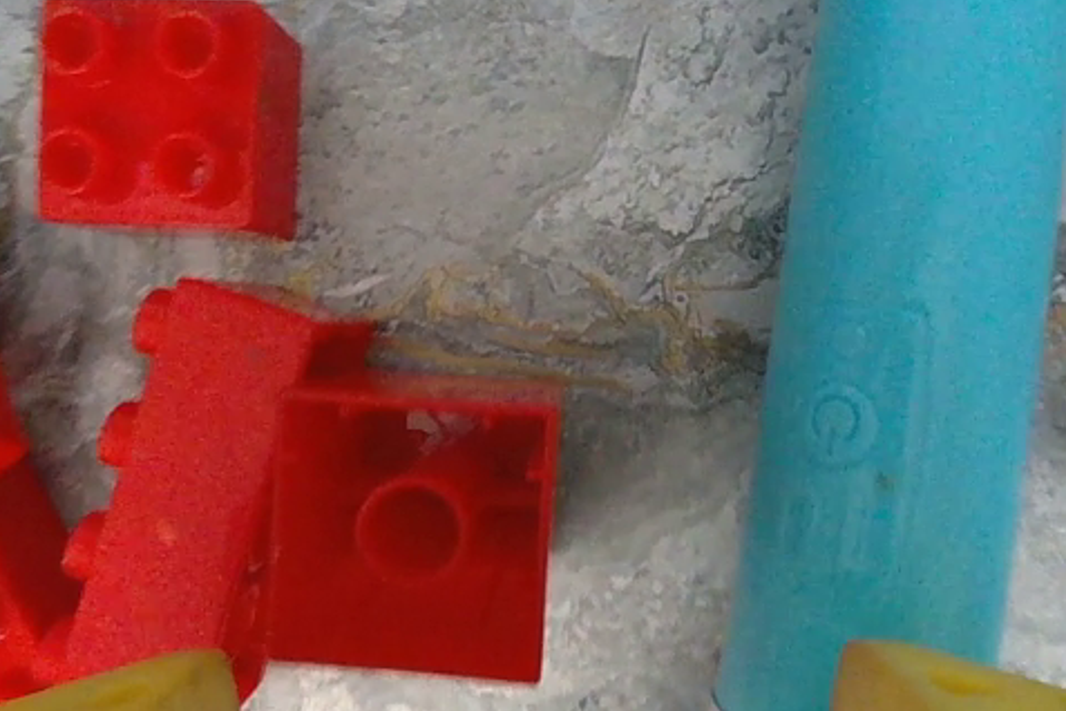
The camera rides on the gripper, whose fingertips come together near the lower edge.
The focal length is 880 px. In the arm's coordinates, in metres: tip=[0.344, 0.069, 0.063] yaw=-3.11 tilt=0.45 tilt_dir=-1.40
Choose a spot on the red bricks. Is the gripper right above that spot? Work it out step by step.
Red bricks: at (168, 112)
Spot straight below the gripper: (544, 649)
Offset right in the picture ≈ -0.051 m
Offset up in the picture ≈ 0.071 m
Picture right, in the arm's axes = (cos(yaw), sin(yaw)) = (cos(-3.11), sin(-3.11)) = (-1.000, -0.032)
Picture up, in the arm's axes = (-sin(yaw), cos(yaw)) = (0.032, -1.000)
Move = offset right × picture right + offset up × picture up = -0.051 × (-1.000, -0.032) + 0.071 × (0.032, -1.000) = (0.053, -0.069) m
Target = tip + move = (0.344, 0.069) + (0.053, -0.069) = (0.397, 0.000) m
Distance to move = √(0.053² + (-0.069)²) = 0.087 m
Lined up (within 0.02 m)? 0.087 ≥ 0.02, so no
